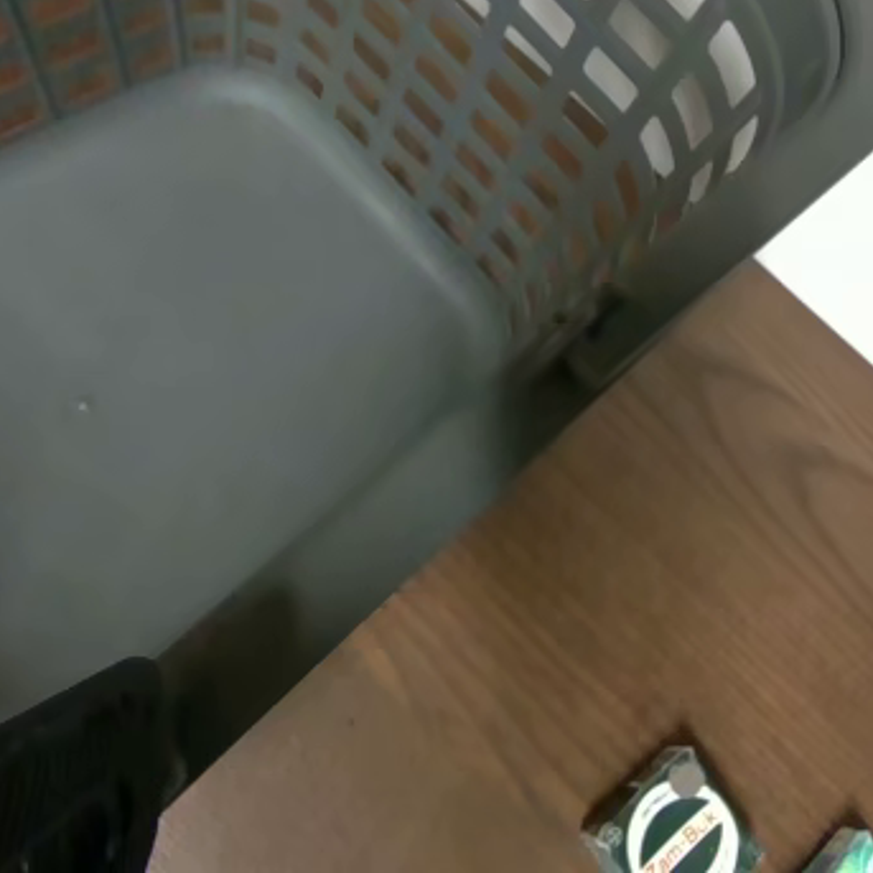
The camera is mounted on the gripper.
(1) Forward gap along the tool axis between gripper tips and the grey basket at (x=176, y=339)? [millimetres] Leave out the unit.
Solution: 274
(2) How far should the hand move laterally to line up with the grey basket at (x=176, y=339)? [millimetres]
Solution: left by 173
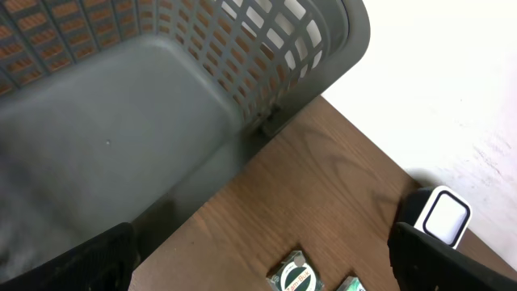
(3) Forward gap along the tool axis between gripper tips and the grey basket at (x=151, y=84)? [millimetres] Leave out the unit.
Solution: 319
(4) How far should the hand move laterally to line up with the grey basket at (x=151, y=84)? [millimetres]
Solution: left by 163
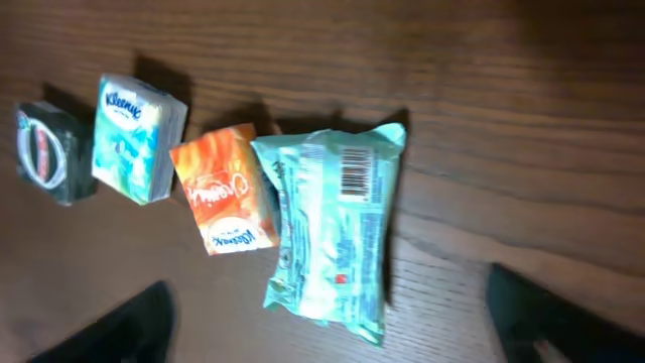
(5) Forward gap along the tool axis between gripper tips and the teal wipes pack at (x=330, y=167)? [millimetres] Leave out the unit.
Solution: 82
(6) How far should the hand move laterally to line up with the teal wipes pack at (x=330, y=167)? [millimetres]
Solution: right by 5
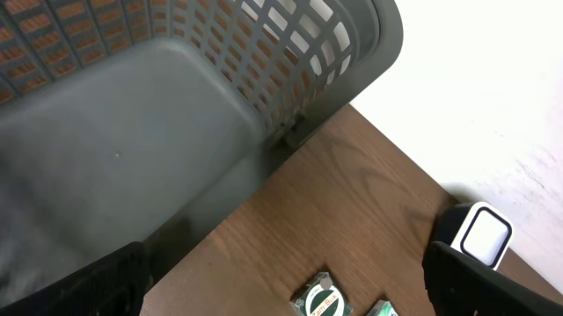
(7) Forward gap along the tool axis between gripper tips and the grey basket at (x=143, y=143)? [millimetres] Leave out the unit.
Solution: 261
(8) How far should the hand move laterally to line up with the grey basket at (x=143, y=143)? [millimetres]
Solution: left by 177
